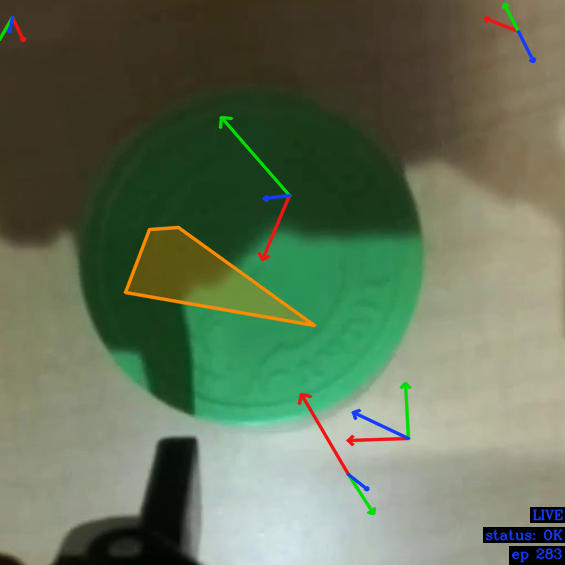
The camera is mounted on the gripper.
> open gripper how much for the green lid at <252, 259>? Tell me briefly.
Maybe 71 millimetres.
